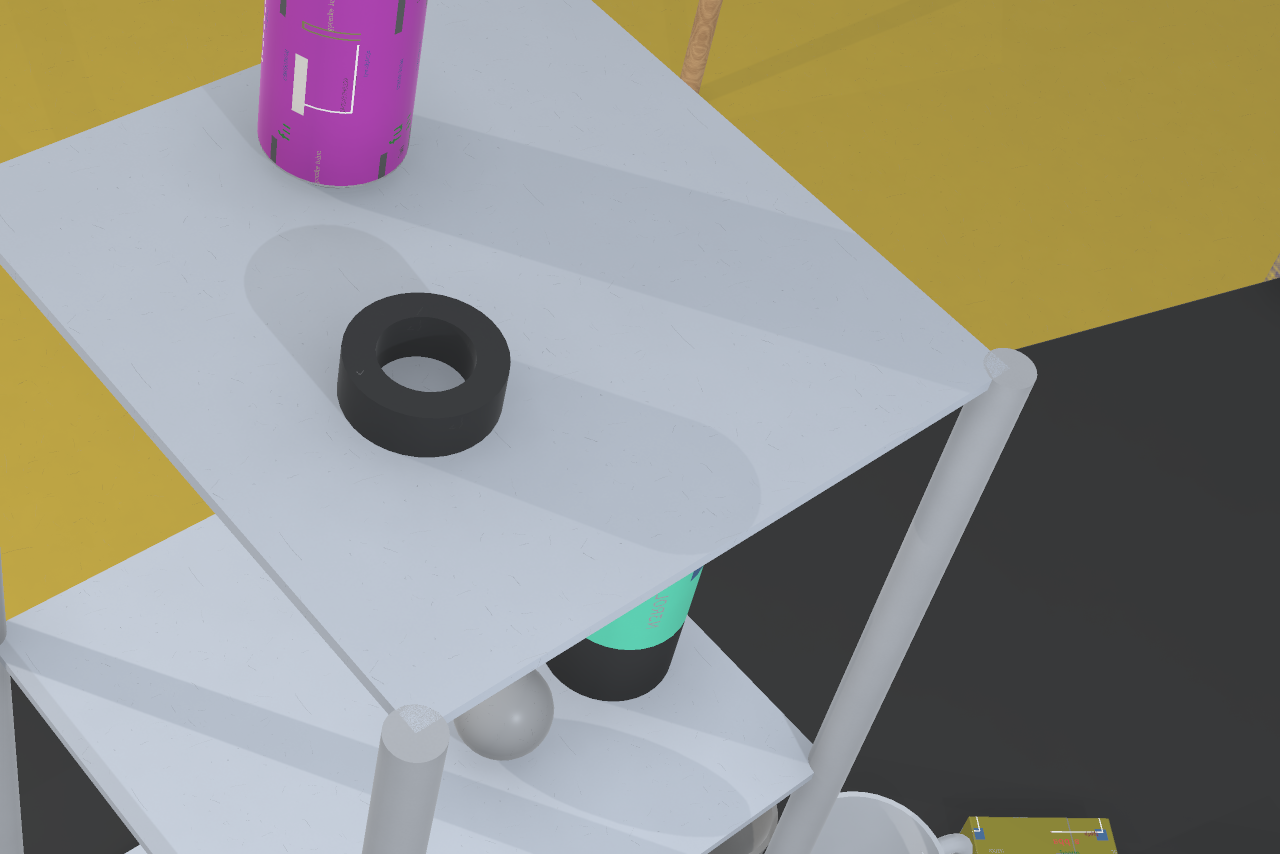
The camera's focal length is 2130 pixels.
Question: point column 1177, row 300 vs the ball near column 509, row 720, which is further away
Answer: Point column 1177, row 300

Question: Which one's further back, point column 206, row 57 or point column 721, row 216?
Answer: Point column 206, row 57

Question: Is point column 730, row 385 out past 400 millimetres from the camera? True or false?
Answer: True

